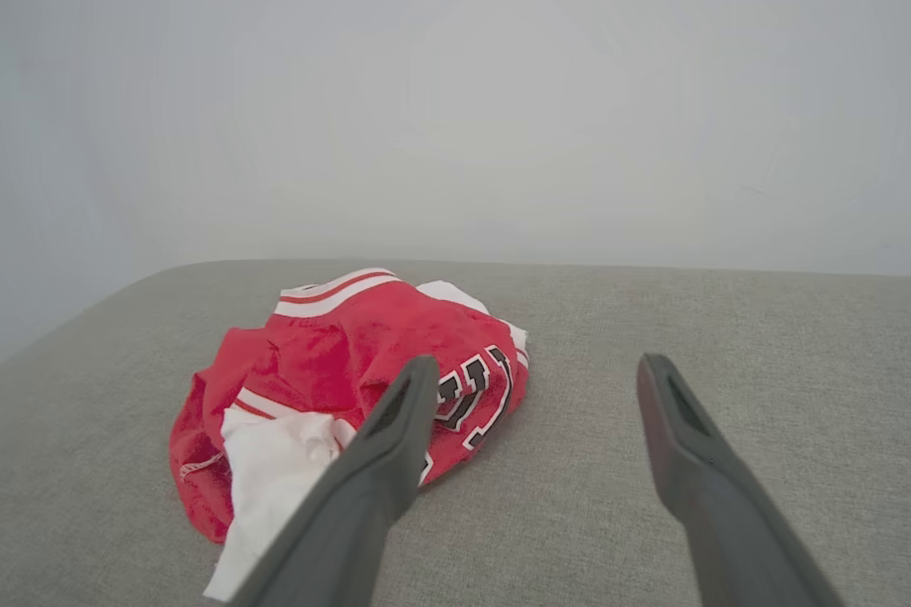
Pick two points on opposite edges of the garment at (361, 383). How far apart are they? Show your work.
True size: about 19.5 cm
Opposite edges: (179, 488), (487, 312)
Size in the image = sqrt((487 - 179)^2 + (488 - 312)^2) = 355 px
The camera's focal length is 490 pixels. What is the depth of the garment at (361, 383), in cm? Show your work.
Depth = focal length * true size / size in the image = 490 * 19.5 / 355 = 26.9 cm
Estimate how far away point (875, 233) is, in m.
0.531
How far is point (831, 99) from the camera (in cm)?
48.1
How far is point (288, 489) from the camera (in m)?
0.220
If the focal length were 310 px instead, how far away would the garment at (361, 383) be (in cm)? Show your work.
Depth = focal length * true size / size in the image = 310 * 19.5 / 355 = 17.0 cm
